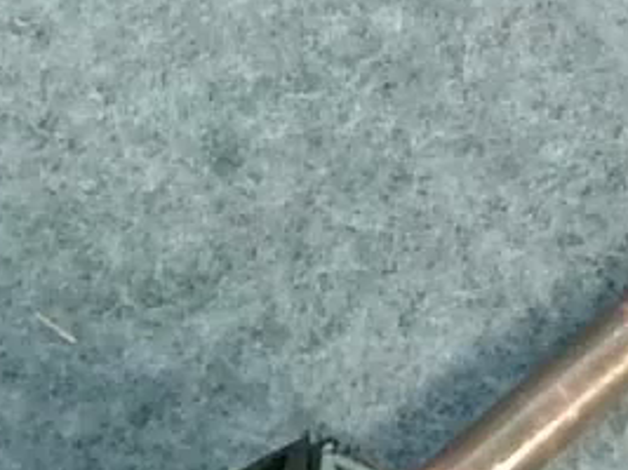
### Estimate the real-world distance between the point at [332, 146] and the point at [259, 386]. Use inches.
about 1.3 inches

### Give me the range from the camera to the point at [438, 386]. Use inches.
about 5.3 inches

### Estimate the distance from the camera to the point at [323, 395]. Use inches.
about 5.4 inches

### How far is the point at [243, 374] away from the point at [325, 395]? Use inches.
about 0.4 inches

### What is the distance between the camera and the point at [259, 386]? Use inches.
about 5.4 inches

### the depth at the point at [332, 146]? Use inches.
about 5.6 inches

